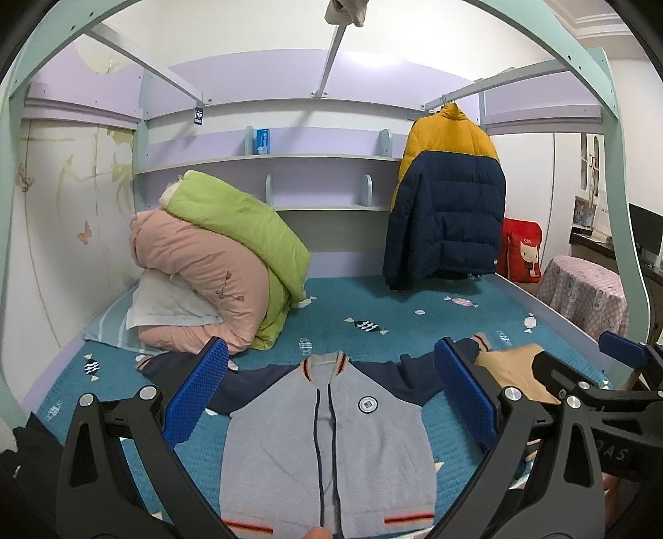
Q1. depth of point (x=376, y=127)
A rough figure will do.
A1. 1090 mm

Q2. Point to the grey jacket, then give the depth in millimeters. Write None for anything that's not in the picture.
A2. (x=327, y=448), 445 mm

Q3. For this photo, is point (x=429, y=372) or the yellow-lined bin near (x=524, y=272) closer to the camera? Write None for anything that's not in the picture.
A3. None

